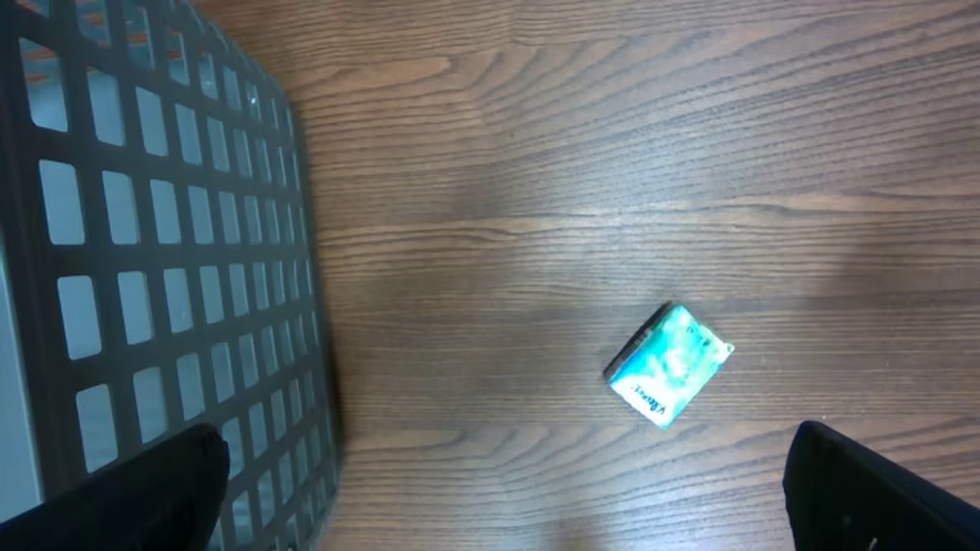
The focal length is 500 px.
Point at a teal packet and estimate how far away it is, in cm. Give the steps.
Position in the image: (676, 352)
Endpoints: (631, 403), (700, 325)
Span in pixels = sqrt((700 - 631)^2 + (403 - 325)^2) = 104 px
Actual span: about 7.0 cm
Depth = focal length * actual span / span in pixels = 500 * 7.0 / 104 = 33.7 cm
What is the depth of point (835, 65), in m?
0.34
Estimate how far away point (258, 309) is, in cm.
25.8
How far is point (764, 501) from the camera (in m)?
0.36
